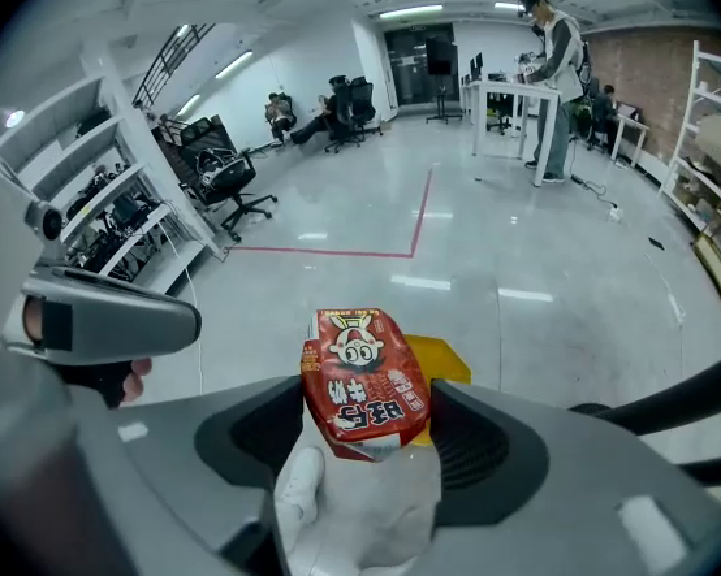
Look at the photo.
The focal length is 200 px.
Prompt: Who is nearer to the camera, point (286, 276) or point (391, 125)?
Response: point (286, 276)

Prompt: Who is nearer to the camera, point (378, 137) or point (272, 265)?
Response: point (272, 265)

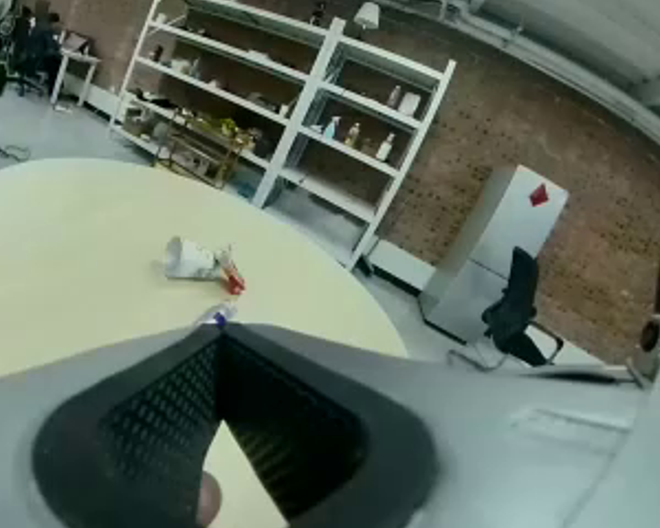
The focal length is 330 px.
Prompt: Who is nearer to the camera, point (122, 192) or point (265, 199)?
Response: point (122, 192)

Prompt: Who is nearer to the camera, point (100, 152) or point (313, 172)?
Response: point (100, 152)

